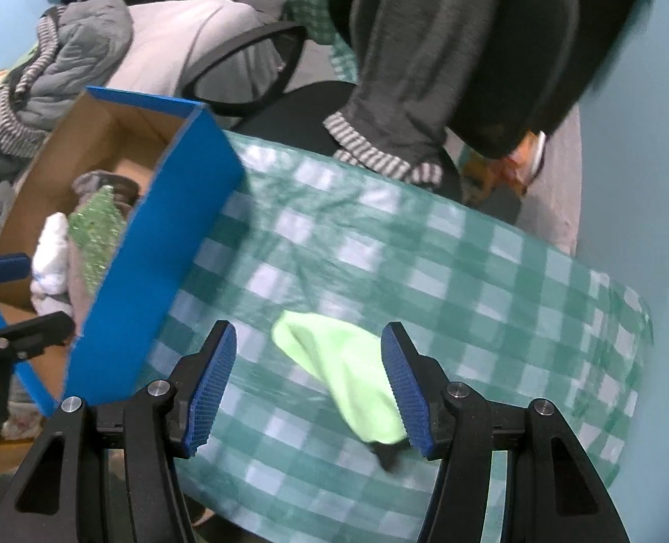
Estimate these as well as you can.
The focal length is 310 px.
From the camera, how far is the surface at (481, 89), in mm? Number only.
379
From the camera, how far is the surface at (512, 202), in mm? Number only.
370
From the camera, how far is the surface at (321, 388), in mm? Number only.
263
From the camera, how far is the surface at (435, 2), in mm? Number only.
317
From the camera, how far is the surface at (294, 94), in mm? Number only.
607
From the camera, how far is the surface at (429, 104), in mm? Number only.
459
